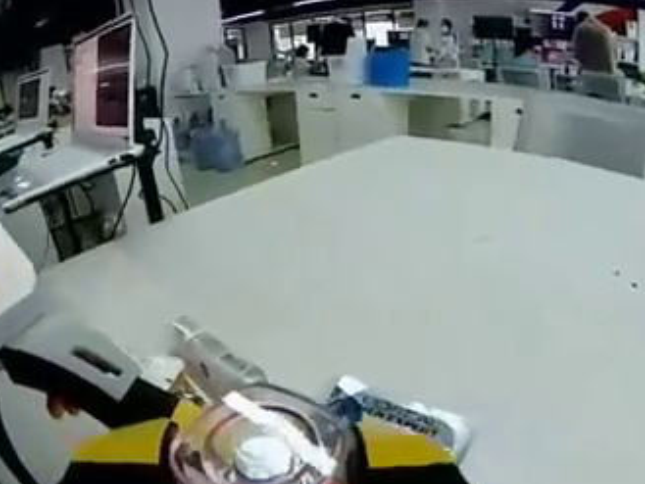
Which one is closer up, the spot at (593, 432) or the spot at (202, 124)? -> spot at (593, 432)
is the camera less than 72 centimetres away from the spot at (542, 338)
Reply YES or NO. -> YES
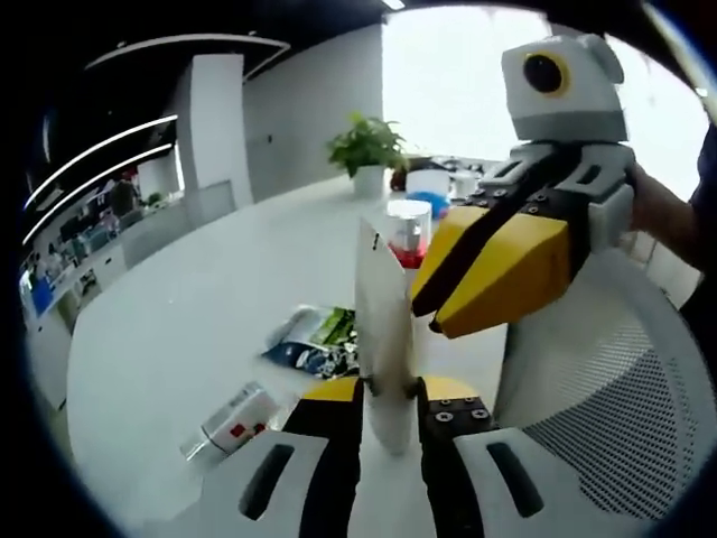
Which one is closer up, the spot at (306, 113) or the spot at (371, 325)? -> spot at (371, 325)
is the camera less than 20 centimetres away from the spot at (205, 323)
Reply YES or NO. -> NO
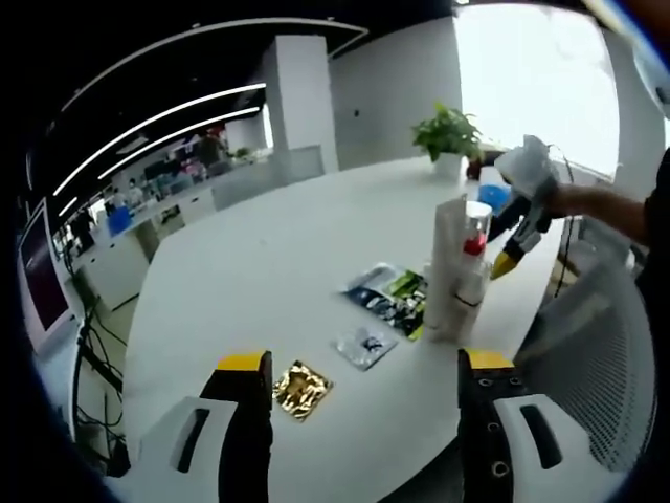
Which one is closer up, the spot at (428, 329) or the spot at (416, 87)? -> spot at (428, 329)
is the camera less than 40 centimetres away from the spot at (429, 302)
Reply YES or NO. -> YES
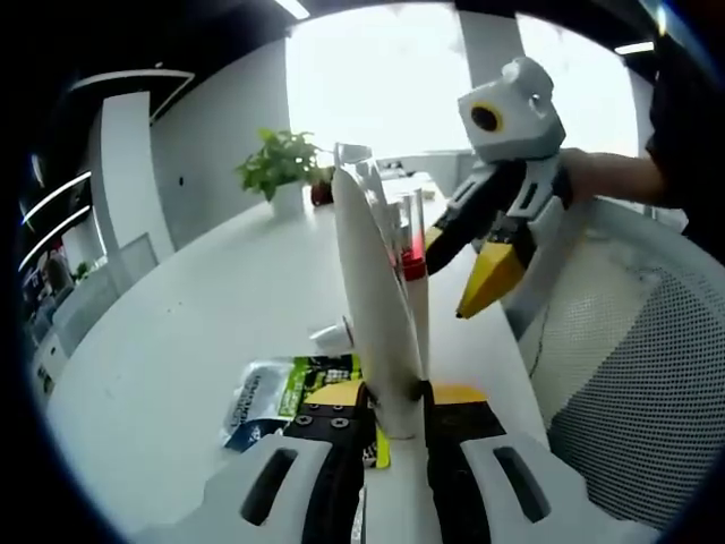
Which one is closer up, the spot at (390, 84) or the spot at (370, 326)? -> spot at (370, 326)
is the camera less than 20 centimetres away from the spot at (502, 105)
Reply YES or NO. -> YES
